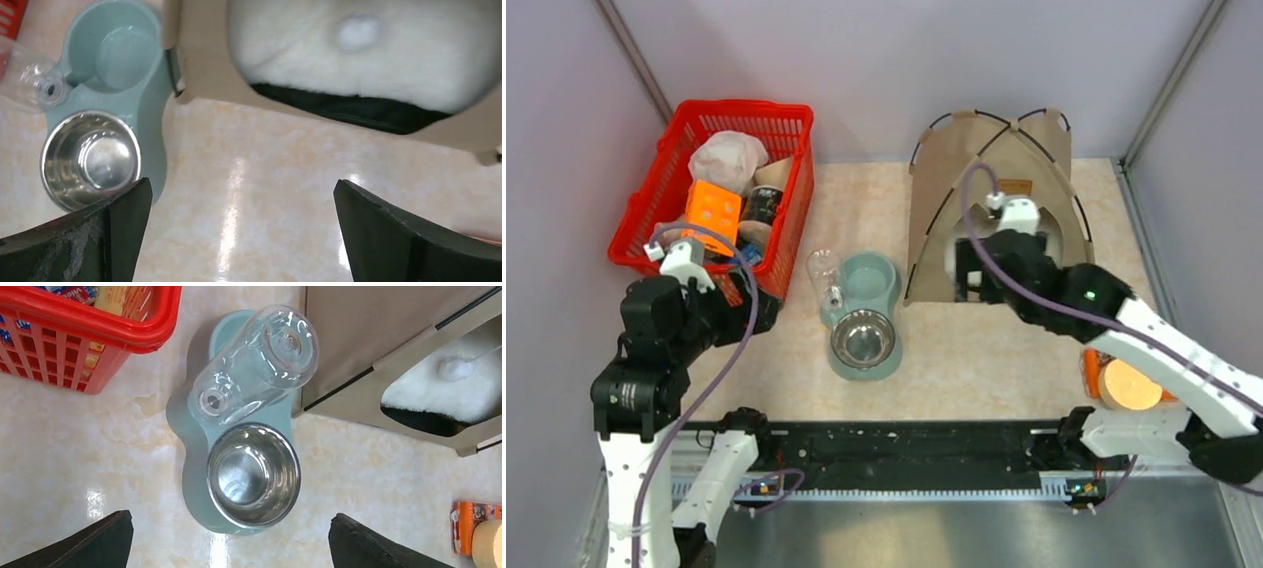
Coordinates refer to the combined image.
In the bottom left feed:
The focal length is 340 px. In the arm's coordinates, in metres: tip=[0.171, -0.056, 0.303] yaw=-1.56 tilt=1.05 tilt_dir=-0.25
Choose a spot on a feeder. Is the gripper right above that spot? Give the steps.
Feeder: pixel (204, 495)
Going straight down, the gripper lands at: (131, 522)
Error right in the picture ~ 0.078 m
Error up in the picture ~ 0.031 m
Picture right, in the arm's axes = (cos(yaw), sin(yaw)) = (cos(-1.56), sin(-1.56)) = (0.011, -1.000)
Picture up, in the arm's axes = (-sin(yaw), cos(yaw)) = (1.000, 0.011)
Move = error right * picture right + error up * picture up = 0.078 * (0.011, -1.000) + 0.031 * (1.000, 0.011) = (0.032, -0.078) m
Goal = tip + move = (0.171, -0.056) + (0.032, -0.078) = (0.203, -0.134) m
Length of the move = sqrt(0.032**2 + (-0.078)**2) = 0.084 m
Lined up (within 0.02 m)? 0.084 >= 0.02, so no
